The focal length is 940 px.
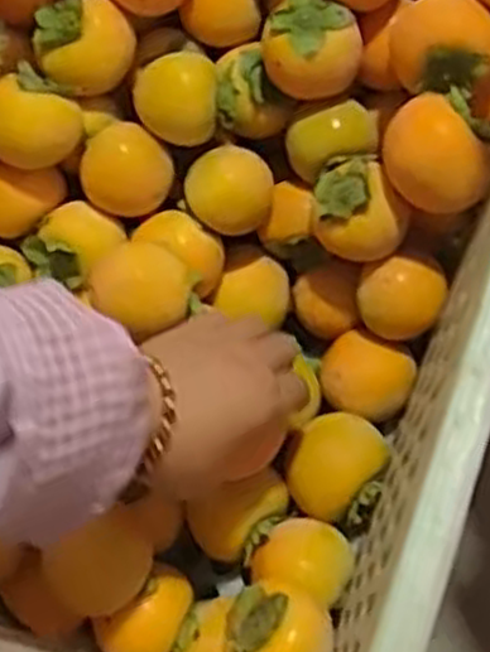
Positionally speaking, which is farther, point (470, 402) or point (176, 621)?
point (176, 621)

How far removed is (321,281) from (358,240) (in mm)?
67

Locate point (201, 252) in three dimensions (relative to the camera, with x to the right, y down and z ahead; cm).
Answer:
(-2.6, -4.5, 57.2)

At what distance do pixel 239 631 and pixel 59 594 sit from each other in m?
0.102

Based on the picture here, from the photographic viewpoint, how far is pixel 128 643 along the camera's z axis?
52.4 centimetres

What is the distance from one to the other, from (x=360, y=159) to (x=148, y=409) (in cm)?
22.3

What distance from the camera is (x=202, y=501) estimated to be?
53.1cm

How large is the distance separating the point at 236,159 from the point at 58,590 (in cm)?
26.2

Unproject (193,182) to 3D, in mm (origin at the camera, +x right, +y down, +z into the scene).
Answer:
(-31, -87, 562)

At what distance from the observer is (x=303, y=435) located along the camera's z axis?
0.569 meters

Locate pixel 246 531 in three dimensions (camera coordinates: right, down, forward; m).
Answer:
(0.001, 0.117, 0.546)

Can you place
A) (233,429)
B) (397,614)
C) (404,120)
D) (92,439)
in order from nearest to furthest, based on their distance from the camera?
(397,614) → (92,439) → (233,429) → (404,120)

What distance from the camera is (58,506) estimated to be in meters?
0.379

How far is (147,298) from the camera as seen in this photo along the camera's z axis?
523mm

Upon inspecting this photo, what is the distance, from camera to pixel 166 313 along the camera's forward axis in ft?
1.710

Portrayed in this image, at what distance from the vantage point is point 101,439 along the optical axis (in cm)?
37.9

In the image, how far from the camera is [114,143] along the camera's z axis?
0.557 metres

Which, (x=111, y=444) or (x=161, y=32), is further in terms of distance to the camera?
(x=161, y=32)

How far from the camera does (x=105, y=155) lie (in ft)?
1.825

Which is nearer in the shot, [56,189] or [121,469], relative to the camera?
[121,469]

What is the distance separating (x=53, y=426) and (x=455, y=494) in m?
0.149

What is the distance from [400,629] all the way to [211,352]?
0.199 meters

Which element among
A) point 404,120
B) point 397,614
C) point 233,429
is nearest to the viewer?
point 397,614
